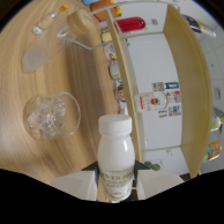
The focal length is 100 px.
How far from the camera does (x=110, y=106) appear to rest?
1.698ft

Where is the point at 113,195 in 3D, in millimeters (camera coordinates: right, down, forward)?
(2, 116, 103)

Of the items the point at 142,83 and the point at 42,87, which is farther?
the point at 142,83

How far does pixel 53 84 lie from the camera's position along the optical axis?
0.20 meters

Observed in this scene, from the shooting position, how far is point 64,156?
0.650 ft

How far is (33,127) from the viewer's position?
0.12 metres

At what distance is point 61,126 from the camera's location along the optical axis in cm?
14.8

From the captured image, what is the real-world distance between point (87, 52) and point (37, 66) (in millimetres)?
275

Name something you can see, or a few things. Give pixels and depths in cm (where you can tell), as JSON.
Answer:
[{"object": "wooden table", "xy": [19, 87]}, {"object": "white bottle", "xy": [116, 152], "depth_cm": 9.4}]

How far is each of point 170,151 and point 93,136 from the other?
7.738 ft

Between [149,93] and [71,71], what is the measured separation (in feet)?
0.73

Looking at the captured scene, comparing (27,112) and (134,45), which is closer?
(27,112)

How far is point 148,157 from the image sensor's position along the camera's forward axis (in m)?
2.20

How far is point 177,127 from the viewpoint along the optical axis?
1.82 m

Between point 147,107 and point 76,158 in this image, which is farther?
point 76,158

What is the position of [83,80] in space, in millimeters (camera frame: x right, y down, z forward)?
(-94, -106, 316)

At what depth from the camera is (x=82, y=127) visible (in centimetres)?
28.3

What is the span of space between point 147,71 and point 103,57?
5.046 ft
